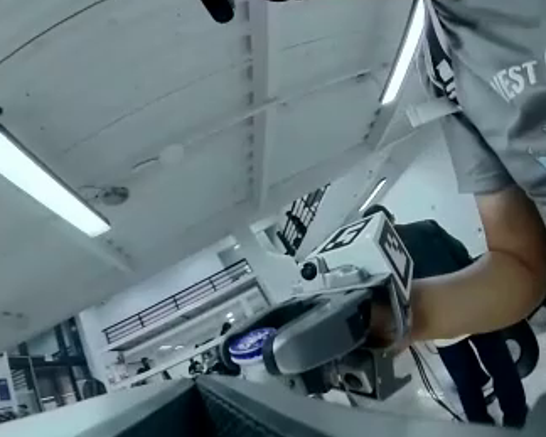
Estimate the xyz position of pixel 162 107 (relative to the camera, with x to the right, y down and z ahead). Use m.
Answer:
(-0.769, -0.856, 1.707)

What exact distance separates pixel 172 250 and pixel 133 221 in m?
0.870

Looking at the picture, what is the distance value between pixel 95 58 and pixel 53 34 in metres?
0.283

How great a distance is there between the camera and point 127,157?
72.10 inches

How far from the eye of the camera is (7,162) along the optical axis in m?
0.837

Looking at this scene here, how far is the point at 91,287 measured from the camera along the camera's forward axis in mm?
2821

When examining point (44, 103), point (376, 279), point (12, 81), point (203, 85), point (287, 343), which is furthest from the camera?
point (203, 85)

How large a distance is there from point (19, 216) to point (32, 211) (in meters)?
0.131

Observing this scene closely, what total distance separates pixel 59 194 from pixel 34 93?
25.67 inches

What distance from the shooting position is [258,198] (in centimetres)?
343.4

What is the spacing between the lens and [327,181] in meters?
3.946

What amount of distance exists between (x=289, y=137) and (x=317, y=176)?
3.570 ft

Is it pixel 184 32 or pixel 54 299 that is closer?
pixel 184 32

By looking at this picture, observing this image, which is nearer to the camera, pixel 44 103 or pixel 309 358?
pixel 309 358

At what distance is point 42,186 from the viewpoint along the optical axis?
108.8cm

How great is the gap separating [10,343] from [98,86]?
13.694 ft

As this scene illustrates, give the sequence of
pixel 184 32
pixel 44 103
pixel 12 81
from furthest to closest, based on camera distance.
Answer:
pixel 184 32, pixel 44 103, pixel 12 81

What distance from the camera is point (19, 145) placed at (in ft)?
2.785

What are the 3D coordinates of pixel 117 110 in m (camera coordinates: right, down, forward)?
(-1.015, -0.788, 1.475)

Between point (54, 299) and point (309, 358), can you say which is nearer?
point (309, 358)

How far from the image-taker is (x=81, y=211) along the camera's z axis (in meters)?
1.443

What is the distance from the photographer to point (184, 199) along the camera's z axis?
9.102 ft

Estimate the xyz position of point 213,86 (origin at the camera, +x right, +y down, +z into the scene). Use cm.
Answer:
(-41.5, -103.8, 186.5)
